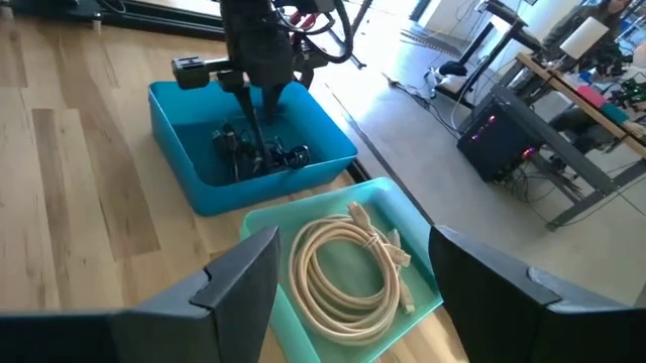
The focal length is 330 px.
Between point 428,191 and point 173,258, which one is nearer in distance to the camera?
point 173,258

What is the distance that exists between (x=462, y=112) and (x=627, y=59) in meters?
1.32

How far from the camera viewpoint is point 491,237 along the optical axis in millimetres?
2193

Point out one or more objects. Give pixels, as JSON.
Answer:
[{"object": "dark USB cables", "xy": [252, 150]}]

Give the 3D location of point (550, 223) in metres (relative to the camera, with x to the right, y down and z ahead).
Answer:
(1.787, 0.335, 2.625)

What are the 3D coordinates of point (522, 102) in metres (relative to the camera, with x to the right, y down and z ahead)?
(1.561, -0.647, 2.633)

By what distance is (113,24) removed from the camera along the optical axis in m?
0.57

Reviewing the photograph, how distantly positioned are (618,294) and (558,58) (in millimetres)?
1808

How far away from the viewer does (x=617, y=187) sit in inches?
89.22

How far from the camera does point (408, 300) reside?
431 mm

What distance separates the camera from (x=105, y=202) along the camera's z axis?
358 millimetres

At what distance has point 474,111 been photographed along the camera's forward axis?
296.6 cm

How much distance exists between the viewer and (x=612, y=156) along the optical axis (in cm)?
261.7

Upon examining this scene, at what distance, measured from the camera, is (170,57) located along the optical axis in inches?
22.87

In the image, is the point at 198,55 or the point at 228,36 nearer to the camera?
the point at 228,36

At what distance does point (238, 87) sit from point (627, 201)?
4.79m

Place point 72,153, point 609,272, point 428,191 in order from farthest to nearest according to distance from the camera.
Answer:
point 609,272, point 428,191, point 72,153

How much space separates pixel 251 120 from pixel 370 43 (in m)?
3.82
